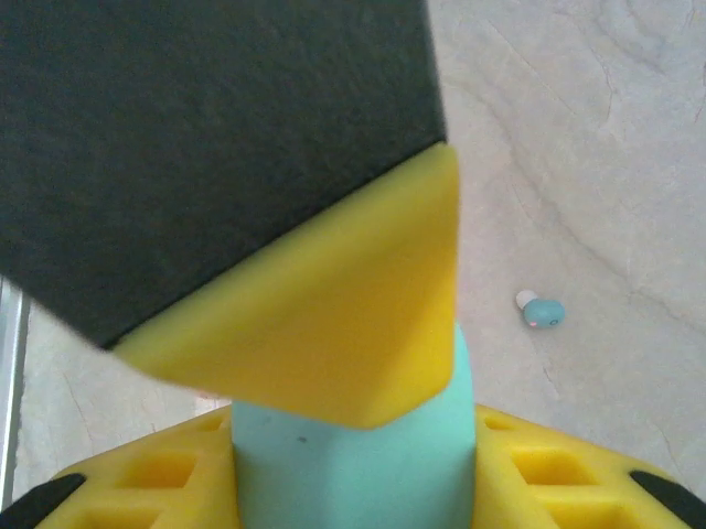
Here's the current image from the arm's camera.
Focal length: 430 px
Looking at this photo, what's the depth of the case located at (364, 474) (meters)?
0.067 meters.
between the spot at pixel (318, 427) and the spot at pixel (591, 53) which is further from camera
The spot at pixel (591, 53).
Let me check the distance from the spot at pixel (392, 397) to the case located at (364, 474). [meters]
0.016 meters.
